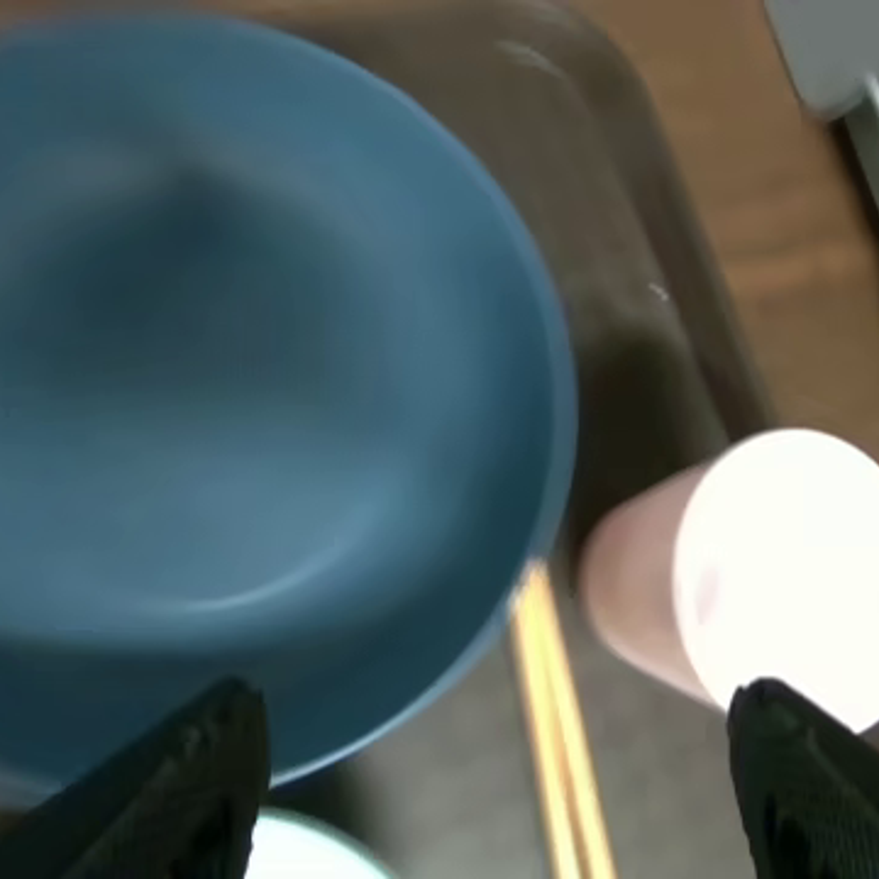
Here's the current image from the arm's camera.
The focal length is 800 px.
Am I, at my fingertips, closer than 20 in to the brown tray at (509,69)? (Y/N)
Y

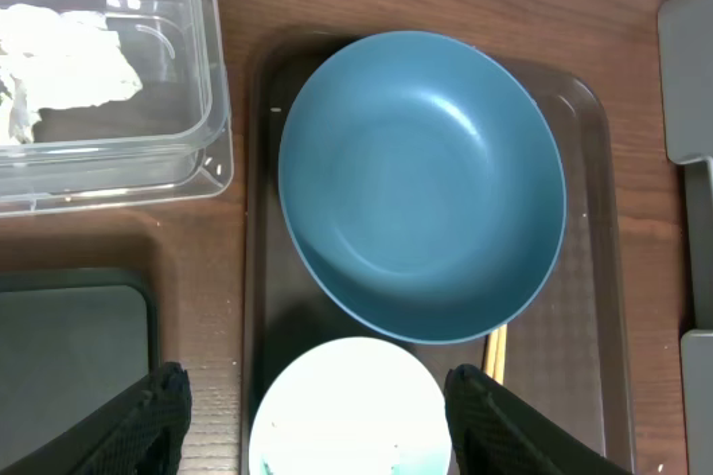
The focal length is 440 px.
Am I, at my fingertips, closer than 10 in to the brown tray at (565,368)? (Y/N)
N

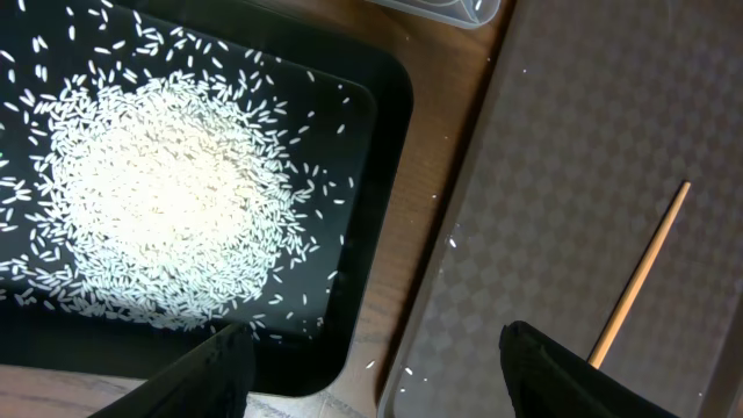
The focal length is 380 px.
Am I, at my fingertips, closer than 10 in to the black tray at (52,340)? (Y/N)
Y

